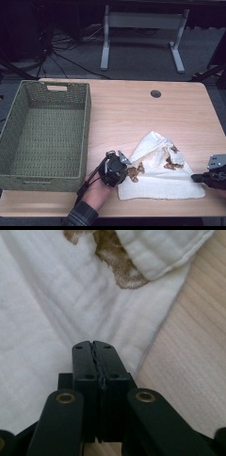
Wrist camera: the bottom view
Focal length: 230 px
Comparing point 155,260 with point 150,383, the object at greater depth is point 155,260.
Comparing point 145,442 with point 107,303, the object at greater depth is point 107,303.
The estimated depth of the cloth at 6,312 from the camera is 0.118 meters.
